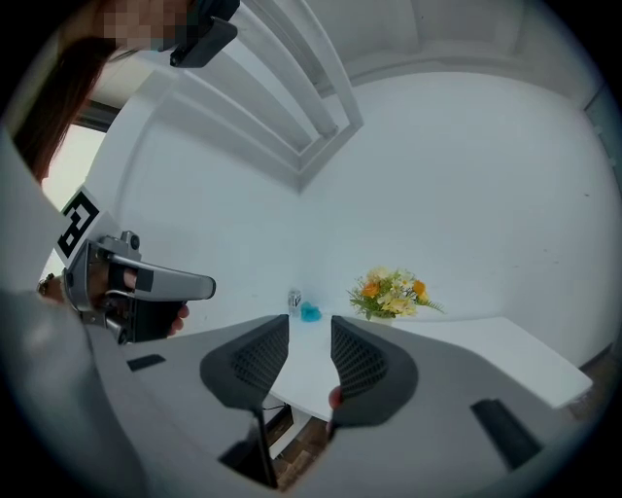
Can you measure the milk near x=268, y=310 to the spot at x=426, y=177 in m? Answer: can't see any milk
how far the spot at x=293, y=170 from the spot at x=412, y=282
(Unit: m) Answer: 1.033
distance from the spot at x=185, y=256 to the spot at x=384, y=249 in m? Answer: 0.865
